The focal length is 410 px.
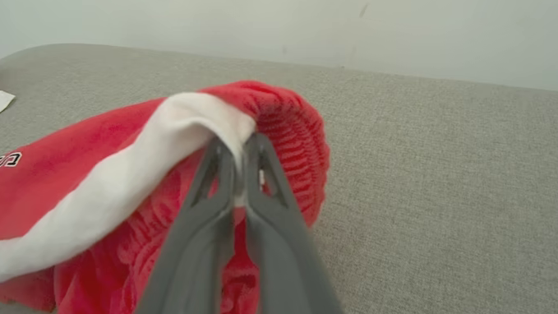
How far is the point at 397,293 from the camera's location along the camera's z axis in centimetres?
19.9

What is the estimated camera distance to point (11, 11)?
0.82 meters

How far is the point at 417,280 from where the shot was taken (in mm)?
204

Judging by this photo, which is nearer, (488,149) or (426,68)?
(488,149)

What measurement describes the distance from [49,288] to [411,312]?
172 millimetres

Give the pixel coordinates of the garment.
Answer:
[56, 177]

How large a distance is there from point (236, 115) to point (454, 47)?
1.542 feet

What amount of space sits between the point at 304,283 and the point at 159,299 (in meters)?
0.02

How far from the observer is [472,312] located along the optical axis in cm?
19.0

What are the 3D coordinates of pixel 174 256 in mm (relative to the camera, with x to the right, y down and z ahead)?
(-18, 17, 69)

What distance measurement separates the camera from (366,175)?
259mm

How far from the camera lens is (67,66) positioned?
454 millimetres

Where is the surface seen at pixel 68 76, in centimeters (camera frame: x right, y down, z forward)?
(-23.7, -9.0, 43.0)

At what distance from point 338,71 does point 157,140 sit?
12.59 inches

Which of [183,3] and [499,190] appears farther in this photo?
[183,3]

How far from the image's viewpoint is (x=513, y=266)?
0.20 m

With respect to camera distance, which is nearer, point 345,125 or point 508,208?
point 508,208

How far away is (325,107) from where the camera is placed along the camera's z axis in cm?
32.7
